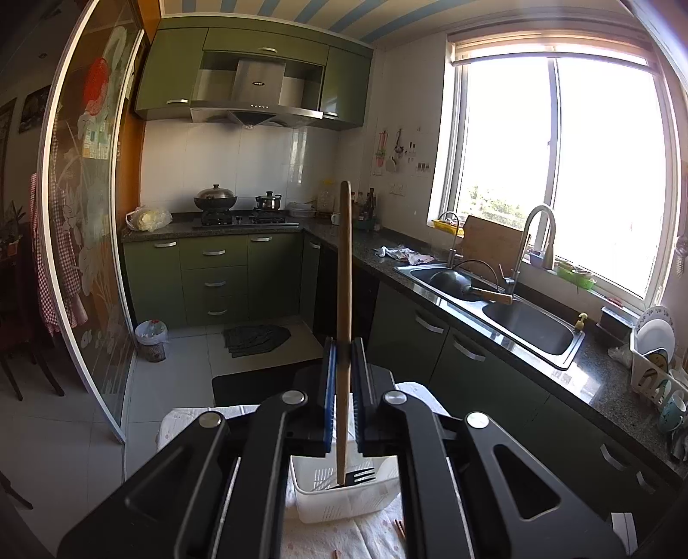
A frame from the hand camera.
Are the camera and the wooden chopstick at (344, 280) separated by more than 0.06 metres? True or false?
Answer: True
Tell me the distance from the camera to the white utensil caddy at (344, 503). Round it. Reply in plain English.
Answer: About 0.2 metres from the camera.
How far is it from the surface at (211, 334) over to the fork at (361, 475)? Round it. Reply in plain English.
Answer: Roughly 1.9 metres in a straight line.
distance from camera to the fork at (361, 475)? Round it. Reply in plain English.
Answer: I'd say 0.2 metres.
